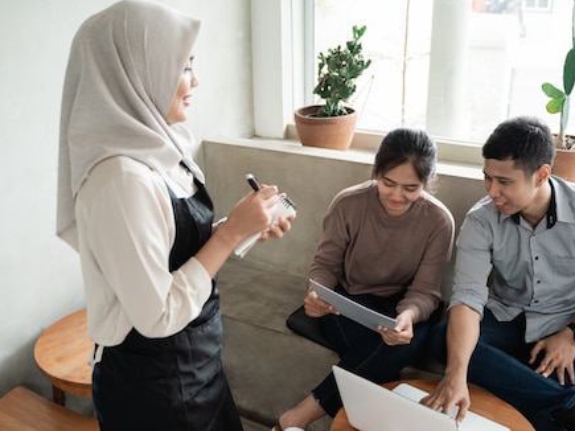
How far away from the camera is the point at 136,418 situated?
1379 mm

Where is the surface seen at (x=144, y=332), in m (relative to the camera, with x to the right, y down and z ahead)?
(-0.28, 0.23, 1.20)

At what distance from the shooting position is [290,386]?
2.45 metres

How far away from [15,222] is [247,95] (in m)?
1.45

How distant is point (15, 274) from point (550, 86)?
2.10m

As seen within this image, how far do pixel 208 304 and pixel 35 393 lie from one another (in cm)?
109

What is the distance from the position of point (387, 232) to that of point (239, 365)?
35.4 inches

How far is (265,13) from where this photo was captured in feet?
9.91

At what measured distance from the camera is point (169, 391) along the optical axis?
1.37 meters

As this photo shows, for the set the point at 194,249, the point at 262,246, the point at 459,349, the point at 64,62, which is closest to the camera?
the point at 194,249

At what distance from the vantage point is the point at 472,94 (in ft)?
9.06

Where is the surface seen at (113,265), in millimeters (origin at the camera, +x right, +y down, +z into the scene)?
(-329, 94, 1150)

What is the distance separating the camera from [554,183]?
1.96 meters

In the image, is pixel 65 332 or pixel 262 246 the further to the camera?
pixel 262 246

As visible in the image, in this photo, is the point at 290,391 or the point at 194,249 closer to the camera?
the point at 194,249

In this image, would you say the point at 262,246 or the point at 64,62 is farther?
the point at 262,246

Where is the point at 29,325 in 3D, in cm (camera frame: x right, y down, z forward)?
(-94, 40, 223)

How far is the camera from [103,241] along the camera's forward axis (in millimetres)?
1143

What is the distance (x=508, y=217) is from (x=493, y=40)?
41.7 inches

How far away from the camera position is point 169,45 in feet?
4.00

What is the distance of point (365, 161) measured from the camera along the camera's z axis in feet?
8.37

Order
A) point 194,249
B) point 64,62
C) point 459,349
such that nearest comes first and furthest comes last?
point 194,249 → point 459,349 → point 64,62

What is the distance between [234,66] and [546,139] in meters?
1.69
